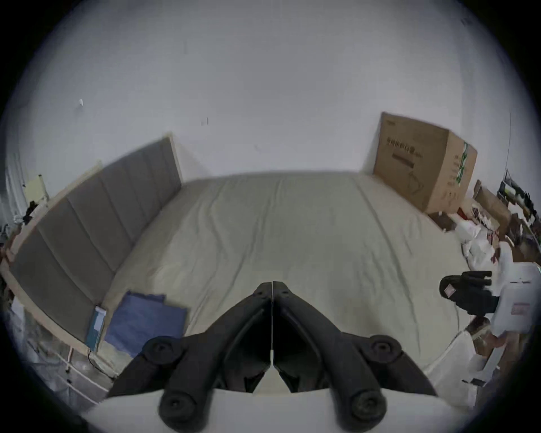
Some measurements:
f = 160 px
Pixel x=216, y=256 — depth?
49.6 cm.
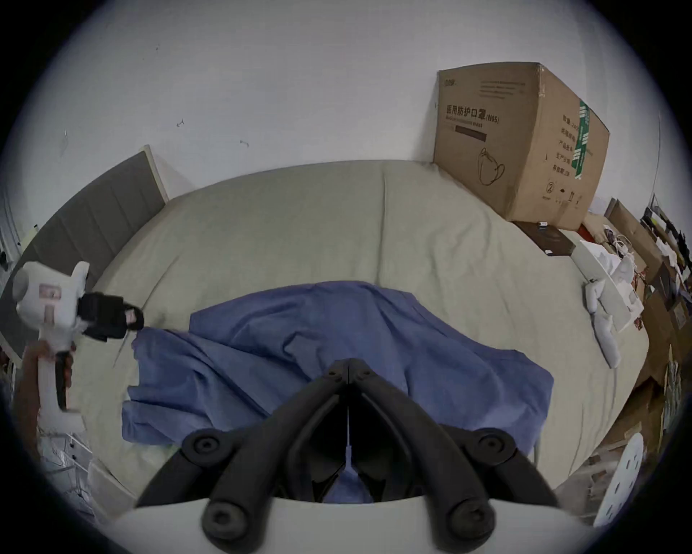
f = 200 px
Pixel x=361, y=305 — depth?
26.8 cm.
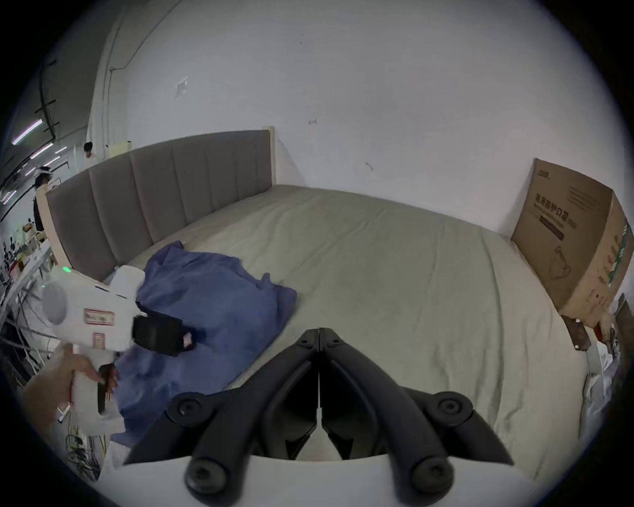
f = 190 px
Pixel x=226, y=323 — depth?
29.6 cm.
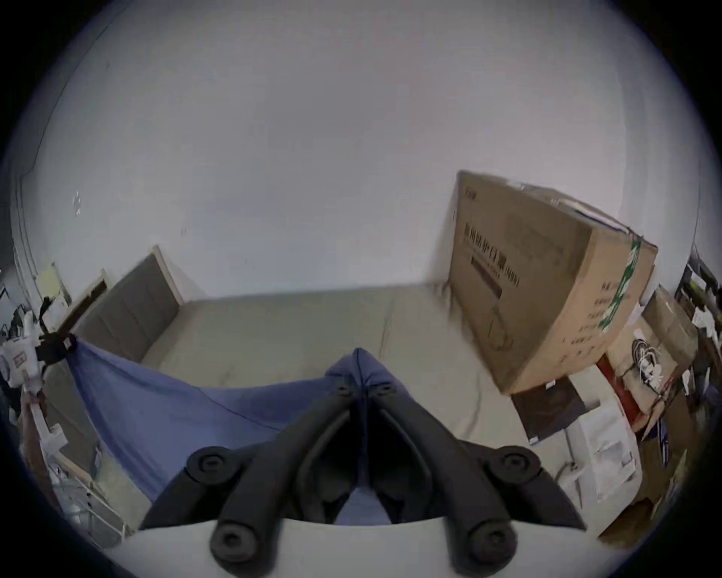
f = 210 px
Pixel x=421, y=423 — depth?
6.5 cm.
